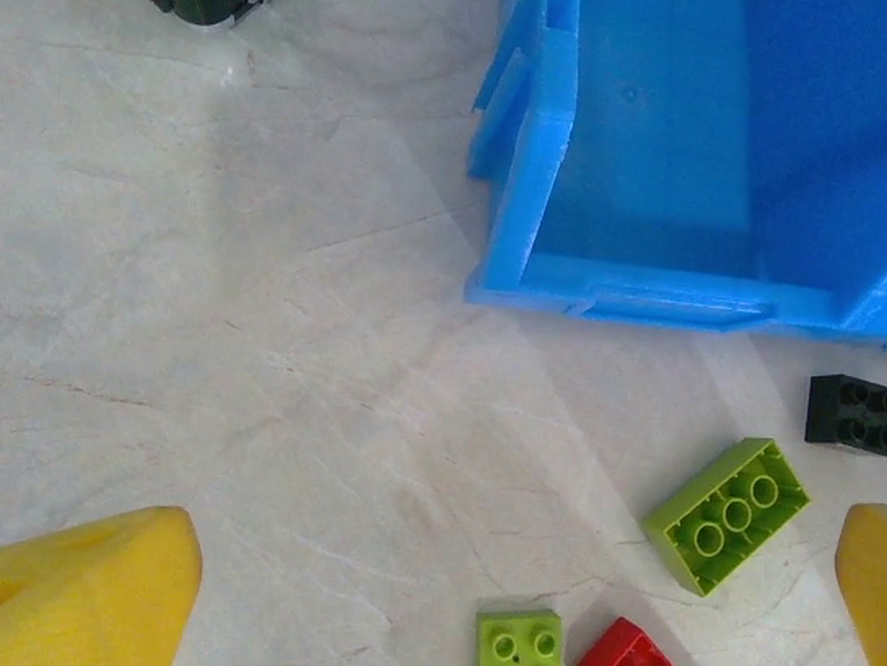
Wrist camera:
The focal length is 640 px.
I need the image direction: is the black lego at [853, 412] up or down from the green lego at [731, 513] in this shot?
=> up
To line up with the gripper, should the green lego at [731, 513] travel right or left across the picture?
=> left
Which way do you shift the gripper sideways to narrow the gap between it and the black lego at [853, 412]?
=> right
